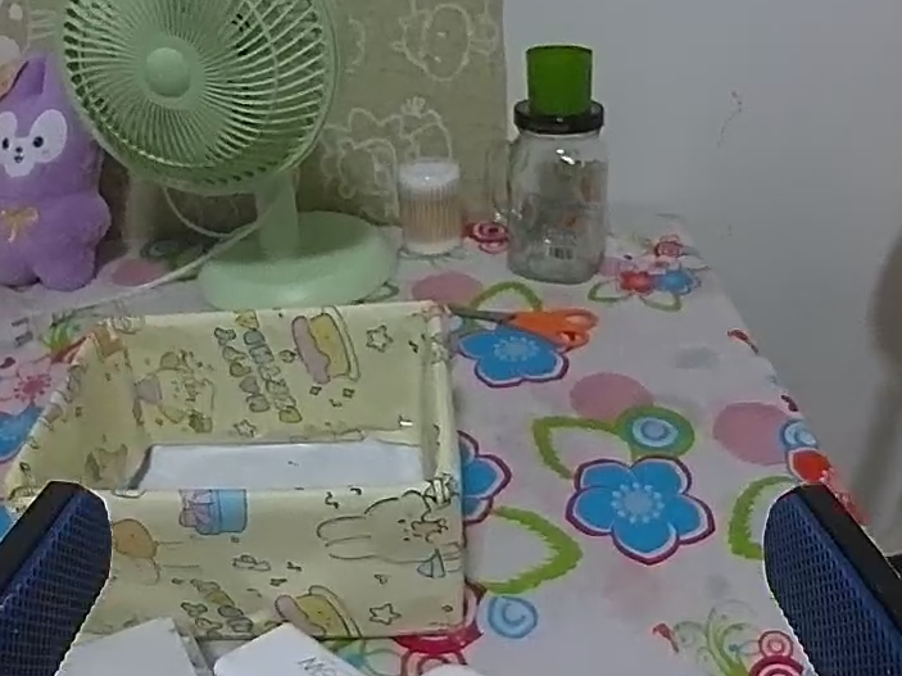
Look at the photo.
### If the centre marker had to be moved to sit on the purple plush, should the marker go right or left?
left

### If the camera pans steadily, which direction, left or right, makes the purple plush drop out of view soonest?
right

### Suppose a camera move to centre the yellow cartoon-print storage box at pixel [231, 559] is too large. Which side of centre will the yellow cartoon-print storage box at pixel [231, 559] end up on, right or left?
right

